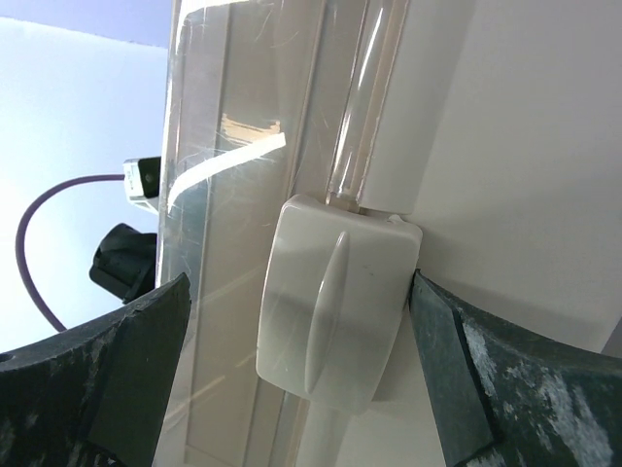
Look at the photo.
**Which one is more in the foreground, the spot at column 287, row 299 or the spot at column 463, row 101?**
spot at column 463, row 101

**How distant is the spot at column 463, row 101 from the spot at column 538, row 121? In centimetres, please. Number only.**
2.3

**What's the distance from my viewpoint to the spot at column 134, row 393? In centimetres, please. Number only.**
10.3

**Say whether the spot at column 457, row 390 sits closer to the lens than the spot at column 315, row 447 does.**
Yes.

